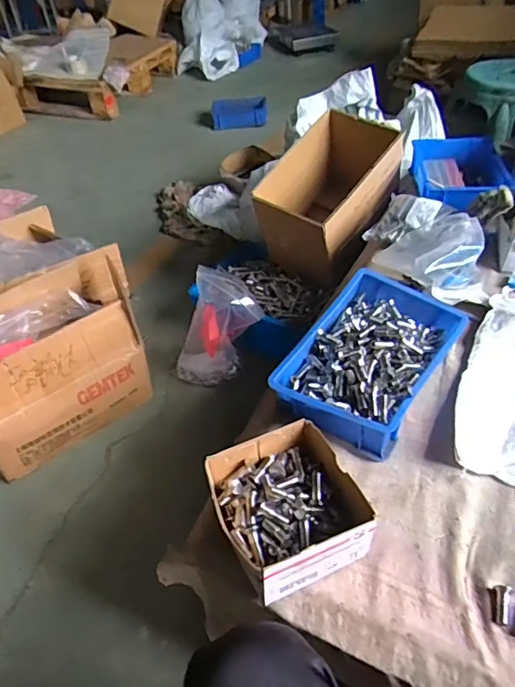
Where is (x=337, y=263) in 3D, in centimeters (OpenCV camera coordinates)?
(18.0, -18.0, 113.0)

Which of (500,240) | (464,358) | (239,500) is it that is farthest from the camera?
(500,240)

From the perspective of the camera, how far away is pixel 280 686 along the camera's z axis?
37.8cm

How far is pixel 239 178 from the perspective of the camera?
1.69 metres

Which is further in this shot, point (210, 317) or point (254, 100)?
point (254, 100)

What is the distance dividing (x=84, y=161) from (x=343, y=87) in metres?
1.36

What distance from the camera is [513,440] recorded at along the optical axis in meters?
0.66

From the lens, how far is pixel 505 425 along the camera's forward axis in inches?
26.59

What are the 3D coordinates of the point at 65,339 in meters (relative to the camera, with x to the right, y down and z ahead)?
(-0.366, -0.007, 0.965)

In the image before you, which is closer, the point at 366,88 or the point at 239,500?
the point at 239,500

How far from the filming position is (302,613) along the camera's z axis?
52.9 centimetres

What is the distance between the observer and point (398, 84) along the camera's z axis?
8.105ft

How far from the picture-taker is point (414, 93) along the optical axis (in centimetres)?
161.1

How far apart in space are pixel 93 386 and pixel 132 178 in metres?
1.41

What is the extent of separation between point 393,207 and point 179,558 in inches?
30.84

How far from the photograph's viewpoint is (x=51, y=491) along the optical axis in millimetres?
998

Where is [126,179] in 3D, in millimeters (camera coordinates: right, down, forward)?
(-566, -705, 2177)

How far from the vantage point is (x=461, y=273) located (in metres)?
0.88

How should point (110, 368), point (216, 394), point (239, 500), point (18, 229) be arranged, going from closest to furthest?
point (239, 500) → point (110, 368) → point (216, 394) → point (18, 229)

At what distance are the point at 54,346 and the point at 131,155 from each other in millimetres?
1692

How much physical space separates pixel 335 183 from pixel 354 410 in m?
0.85

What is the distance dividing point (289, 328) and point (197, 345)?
0.22m
